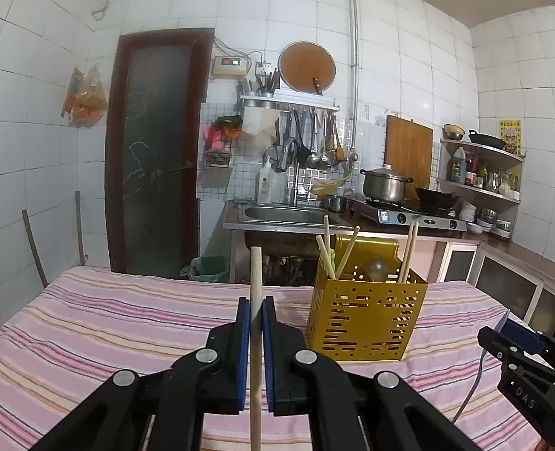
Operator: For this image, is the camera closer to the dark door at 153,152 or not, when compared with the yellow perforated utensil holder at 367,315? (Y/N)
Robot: N
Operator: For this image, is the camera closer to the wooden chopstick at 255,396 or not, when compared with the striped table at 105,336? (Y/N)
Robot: Y
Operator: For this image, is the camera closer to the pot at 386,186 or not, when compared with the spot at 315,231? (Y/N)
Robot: N
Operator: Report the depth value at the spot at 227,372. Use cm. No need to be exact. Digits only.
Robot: 7
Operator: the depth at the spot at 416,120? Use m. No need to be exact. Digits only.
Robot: 1.66
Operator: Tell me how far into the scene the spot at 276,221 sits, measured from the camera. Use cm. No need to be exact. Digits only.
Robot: 120
